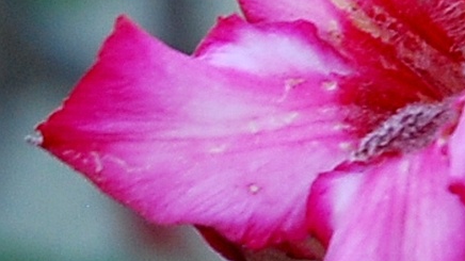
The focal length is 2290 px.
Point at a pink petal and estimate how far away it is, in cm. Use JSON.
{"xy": [209, 127], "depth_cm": 21.3}
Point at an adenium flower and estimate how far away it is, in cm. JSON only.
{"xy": [382, 49], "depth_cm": 22.7}
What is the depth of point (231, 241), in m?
0.210
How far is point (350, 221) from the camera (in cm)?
20.5
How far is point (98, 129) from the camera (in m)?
0.211
